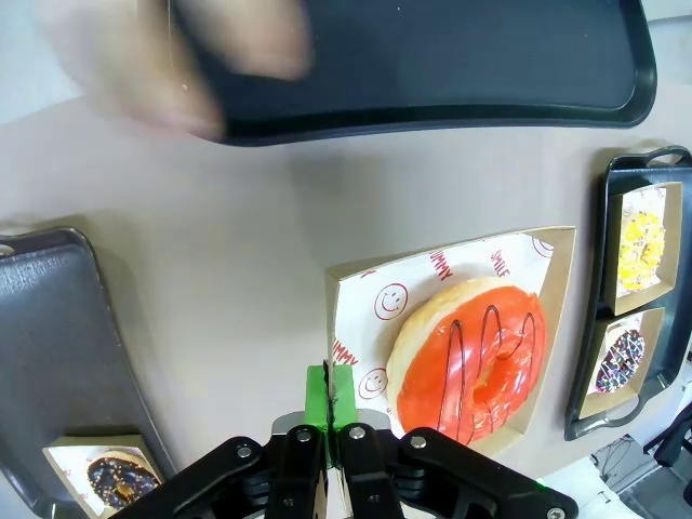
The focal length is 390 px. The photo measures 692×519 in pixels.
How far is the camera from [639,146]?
362 mm

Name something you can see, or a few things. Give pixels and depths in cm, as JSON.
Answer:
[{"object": "red-iced donut", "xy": [471, 356], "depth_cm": 16.0}]

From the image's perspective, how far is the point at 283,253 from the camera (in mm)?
333

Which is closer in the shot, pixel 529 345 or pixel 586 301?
pixel 529 345

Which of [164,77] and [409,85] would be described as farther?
[409,85]

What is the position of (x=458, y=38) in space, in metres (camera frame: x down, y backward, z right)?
(-0.203, -0.296, 0.106)

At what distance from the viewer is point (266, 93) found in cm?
28.9

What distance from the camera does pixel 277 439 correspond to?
10.1 centimetres

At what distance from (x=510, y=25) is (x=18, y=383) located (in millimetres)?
619

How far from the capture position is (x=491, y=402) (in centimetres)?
18.0

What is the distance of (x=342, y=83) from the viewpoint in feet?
0.967

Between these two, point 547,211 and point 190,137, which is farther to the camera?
point 547,211

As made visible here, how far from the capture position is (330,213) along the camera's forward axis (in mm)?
330

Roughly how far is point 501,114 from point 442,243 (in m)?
0.133

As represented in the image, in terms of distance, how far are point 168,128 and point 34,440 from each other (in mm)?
395

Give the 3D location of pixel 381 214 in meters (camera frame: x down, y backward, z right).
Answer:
(-0.046, -0.339, 0.037)

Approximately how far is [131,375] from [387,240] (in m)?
0.274

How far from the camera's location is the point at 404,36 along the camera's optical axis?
28.9 centimetres
